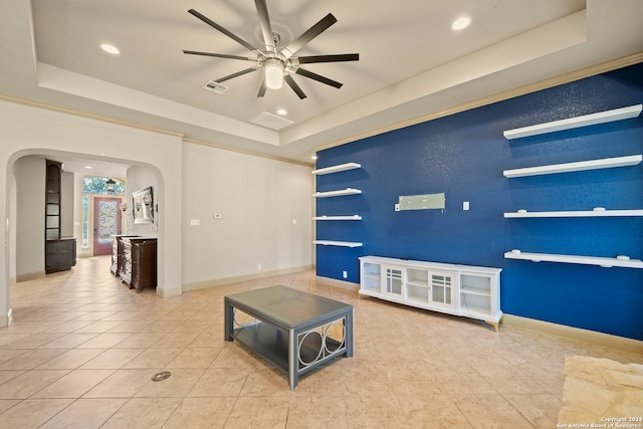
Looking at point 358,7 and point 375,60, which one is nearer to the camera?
point 358,7

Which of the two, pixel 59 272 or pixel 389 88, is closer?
pixel 389 88

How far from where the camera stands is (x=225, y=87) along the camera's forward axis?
372 cm

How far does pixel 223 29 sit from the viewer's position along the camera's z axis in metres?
2.09

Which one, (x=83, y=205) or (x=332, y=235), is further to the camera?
(x=83, y=205)

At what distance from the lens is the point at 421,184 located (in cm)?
421

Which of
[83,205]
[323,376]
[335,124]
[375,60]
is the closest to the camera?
[323,376]

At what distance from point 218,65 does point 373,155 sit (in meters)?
2.82

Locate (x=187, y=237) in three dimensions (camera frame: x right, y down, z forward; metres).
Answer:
(-2.58, 0.44, 5.11)

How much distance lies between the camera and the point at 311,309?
249 centimetres

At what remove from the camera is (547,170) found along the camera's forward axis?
293 cm

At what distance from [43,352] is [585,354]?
17.7 feet

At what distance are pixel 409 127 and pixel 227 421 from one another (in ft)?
14.2

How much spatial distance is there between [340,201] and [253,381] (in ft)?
12.3

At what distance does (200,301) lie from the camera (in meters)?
4.38

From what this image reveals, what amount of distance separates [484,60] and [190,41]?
3.23m

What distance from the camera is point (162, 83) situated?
3.65 m

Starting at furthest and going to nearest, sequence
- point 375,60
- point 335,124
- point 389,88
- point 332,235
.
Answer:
point 332,235
point 335,124
point 389,88
point 375,60

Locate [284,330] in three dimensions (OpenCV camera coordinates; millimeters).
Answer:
(-298, 939, 2158)

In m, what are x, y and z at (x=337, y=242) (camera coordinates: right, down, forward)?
(0.30, 0.54, 5.12)

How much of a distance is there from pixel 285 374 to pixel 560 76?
4259 mm

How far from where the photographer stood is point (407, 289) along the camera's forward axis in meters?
4.00

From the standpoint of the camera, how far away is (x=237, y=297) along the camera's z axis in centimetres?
287
